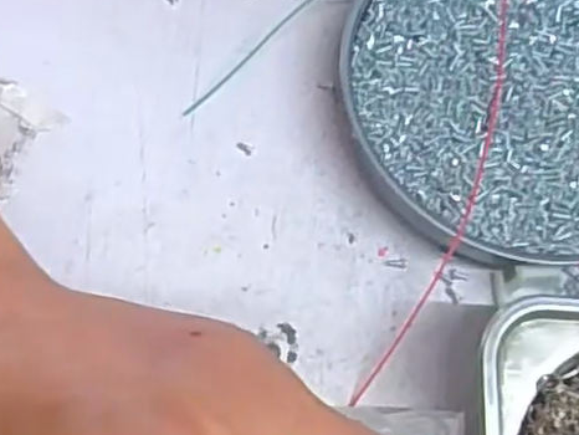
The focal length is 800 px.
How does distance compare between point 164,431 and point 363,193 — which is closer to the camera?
point 164,431

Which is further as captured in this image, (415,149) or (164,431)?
(415,149)

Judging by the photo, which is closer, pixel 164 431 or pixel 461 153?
pixel 164 431

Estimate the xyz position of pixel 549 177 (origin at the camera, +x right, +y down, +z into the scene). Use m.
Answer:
(0.092, -0.014, 0.291)

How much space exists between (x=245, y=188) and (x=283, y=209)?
0.053ft

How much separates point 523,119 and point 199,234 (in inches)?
4.99

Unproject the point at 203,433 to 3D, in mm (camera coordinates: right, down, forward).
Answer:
(-17, 42, 154)

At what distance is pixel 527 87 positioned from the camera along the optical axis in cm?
30.7

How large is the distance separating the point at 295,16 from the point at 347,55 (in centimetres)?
3.2

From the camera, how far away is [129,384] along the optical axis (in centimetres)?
16.3

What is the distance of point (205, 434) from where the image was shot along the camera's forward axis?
0.154 metres

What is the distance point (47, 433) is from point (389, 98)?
0.187m

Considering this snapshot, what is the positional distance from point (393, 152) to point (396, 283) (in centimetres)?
4.8

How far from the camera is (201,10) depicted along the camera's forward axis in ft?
1.041

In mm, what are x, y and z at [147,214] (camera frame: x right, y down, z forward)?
(-52, -1, 288)

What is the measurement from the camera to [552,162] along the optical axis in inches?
11.63

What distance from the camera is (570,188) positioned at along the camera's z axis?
11.31 inches

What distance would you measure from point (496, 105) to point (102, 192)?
0.488ft

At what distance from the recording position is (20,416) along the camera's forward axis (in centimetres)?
15.7

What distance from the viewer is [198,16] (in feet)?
1.037

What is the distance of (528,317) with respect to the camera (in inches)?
9.55
